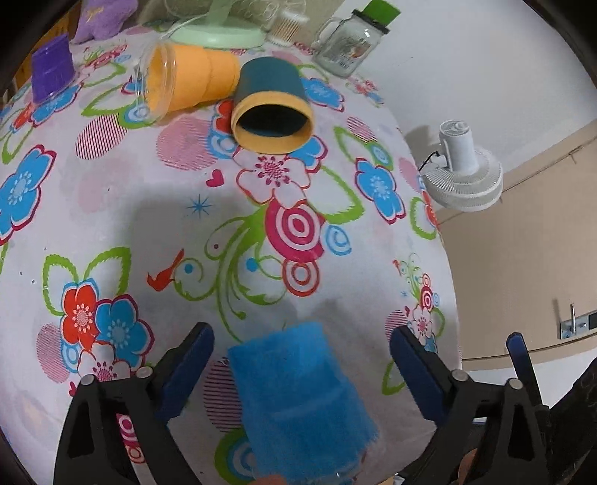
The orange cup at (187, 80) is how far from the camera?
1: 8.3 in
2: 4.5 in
2: 4.5 in
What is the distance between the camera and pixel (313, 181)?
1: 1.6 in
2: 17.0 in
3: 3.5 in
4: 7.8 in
4: 7.8 in
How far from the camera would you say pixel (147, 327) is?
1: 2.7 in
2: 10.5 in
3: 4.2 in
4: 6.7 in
3: 4.2 in
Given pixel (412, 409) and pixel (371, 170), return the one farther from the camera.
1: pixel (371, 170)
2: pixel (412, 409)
1: pixel (371, 170)
